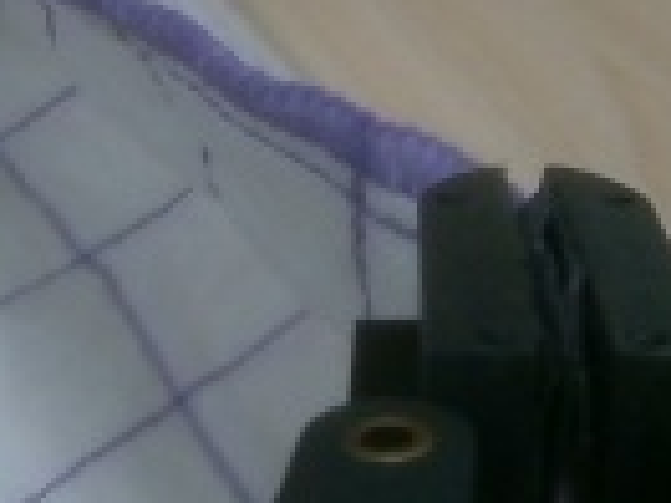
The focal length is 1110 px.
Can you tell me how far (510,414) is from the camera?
7.7cm

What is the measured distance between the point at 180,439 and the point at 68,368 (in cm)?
2.9

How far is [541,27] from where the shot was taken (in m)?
0.271

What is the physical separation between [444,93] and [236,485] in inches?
4.14

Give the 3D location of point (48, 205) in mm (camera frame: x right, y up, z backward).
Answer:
(-64, 11, -255)

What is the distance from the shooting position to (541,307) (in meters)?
0.087

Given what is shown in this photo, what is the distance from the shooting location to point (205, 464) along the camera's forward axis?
0.216 metres

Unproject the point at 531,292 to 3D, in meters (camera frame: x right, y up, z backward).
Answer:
(0.015, -0.003, -0.085)

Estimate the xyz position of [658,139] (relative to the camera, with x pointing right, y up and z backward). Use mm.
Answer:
(75, 26, -249)

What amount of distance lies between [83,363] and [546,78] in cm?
12.4

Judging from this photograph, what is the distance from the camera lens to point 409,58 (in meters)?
0.270

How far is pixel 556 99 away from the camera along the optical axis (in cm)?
25.8

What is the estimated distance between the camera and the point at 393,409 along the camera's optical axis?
0.074m

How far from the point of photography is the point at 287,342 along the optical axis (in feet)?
0.750

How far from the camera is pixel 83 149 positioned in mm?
263
